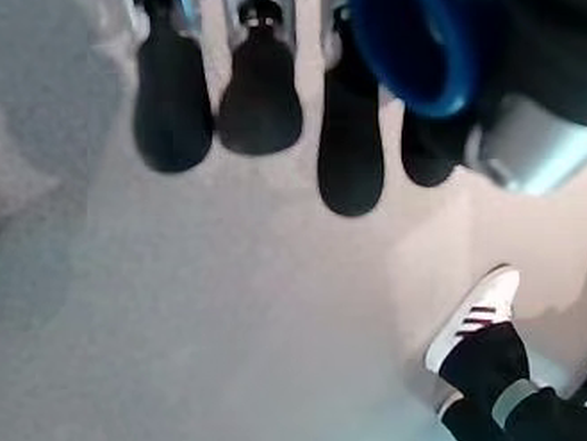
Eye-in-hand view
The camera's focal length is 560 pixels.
Operator: How far away does the spot at pixel (x=25, y=111) sit from the point where this was shot? Answer in millimetres.
Robot: About 508mm.
Operator: How far away does the spot at pixel (x=495, y=263) sit from the point where this was shot? Answer in millimetres.
Robot: About 1078mm.
Operator: How far away does the spot at pixel (x=159, y=325) sit from the point where this was shot? Answer in millimetres.
Robot: About 709mm.
Operator: How far away does the spot at pixel (x=275, y=143) sit from the point where this was shot? Answer in millimetres.
Robot: About 122mm.
